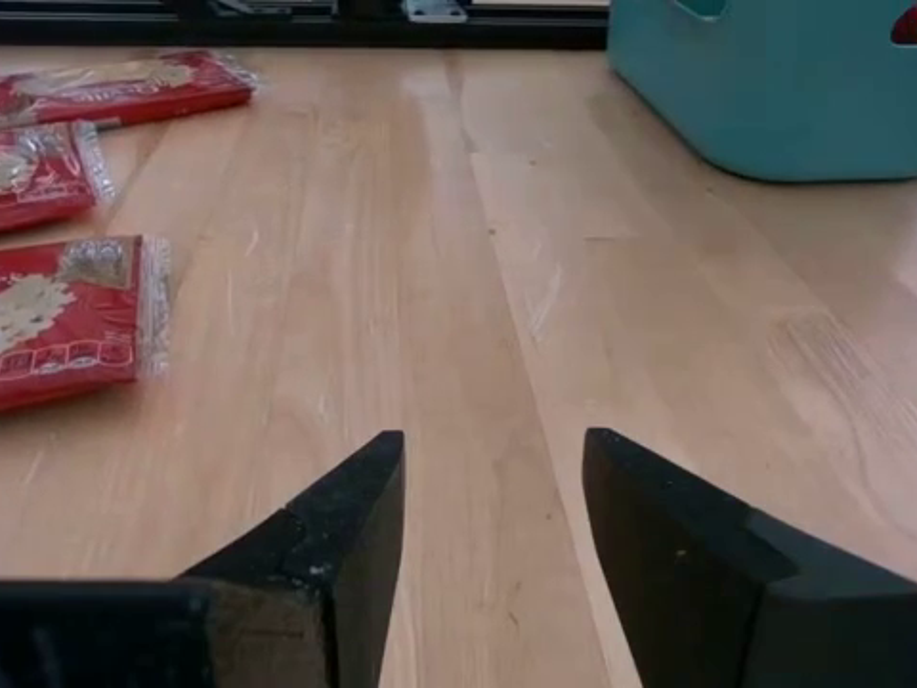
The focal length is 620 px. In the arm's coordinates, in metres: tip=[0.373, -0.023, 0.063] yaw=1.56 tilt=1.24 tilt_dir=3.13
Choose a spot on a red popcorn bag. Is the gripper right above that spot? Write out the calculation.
Red popcorn bag: at (186, 83)
Where the gripper would land: (469, 644)
Error right in the picture ~ -0.178 m
Error up in the picture ~ 0.358 m
Picture right, in the arm's axes = (cos(yaw), sin(yaw)) = (cos(1.56), sin(1.56)) = (0.011, 1.000)
Picture up, in the arm's axes = (-sin(yaw), cos(yaw)) = (-1.000, 0.011)
Move = error right * picture right + error up * picture up = -0.178 * (0.011, 1.000) + 0.358 * (-1.000, 0.011) = (-0.360, -0.174) m
New position = tip + move = (0.373, -0.023) + (-0.360, -0.174) = (0.013, -0.197) m
Length of the move = sqrt((-0.360)**2 + (-0.174)**2) = 0.400 m
Lined up (within 0.02 m)? 0.400 >= 0.02, so no
